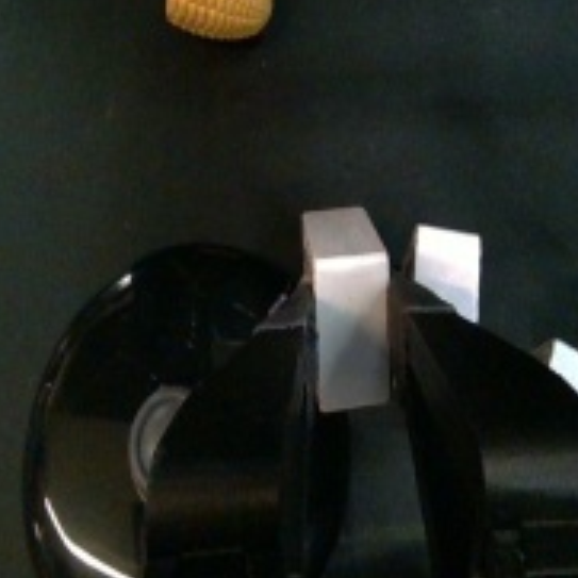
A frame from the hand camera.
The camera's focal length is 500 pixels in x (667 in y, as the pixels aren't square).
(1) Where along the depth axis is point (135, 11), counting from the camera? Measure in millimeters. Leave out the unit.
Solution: 233
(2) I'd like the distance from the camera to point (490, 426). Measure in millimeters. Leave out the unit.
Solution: 76
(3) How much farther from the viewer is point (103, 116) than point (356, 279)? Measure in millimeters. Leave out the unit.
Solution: 91
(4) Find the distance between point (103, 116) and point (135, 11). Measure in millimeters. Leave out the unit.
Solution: 44
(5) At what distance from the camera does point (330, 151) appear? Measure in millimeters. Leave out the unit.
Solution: 211
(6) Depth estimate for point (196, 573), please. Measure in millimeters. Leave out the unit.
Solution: 74
